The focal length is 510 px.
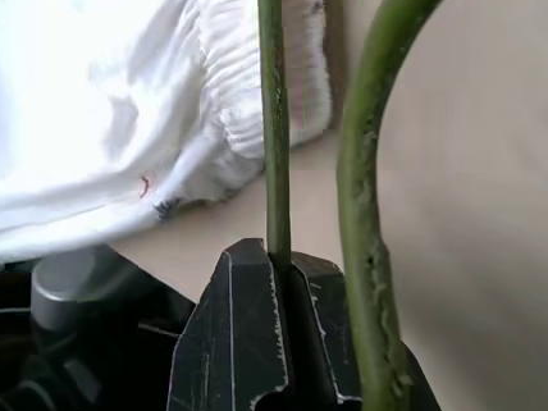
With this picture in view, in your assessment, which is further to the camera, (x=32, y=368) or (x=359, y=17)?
(x=32, y=368)

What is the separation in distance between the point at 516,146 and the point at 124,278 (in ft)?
1.19

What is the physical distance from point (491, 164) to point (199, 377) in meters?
0.07

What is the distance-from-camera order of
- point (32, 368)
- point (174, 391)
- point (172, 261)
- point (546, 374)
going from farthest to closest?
point (32, 368) → point (172, 261) → point (546, 374) → point (174, 391)

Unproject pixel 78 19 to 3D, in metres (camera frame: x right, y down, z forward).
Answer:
(-0.068, -0.065, 0.174)

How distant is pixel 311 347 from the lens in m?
0.06

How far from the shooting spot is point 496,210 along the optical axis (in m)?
0.10

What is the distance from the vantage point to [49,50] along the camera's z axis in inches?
7.59

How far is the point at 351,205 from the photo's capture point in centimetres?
5.6

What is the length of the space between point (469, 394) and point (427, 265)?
2.9cm

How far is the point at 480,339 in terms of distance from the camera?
10.7 cm

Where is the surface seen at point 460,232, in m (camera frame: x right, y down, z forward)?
(0.038, 0.006, 0.108)

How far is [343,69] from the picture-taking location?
12.7 cm

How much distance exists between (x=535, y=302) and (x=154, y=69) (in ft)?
0.37

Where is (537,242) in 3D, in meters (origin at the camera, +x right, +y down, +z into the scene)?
(0.050, 0.007, 0.101)

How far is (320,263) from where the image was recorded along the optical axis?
0.263 feet

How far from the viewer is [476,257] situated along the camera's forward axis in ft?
0.35

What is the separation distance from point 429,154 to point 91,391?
0.29 m

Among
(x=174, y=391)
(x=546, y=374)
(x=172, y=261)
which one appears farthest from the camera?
(x=172, y=261)

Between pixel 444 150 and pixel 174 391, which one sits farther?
pixel 444 150

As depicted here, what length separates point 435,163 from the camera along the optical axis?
0.11m

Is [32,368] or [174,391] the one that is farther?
[32,368]

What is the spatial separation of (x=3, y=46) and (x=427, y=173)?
0.666 feet
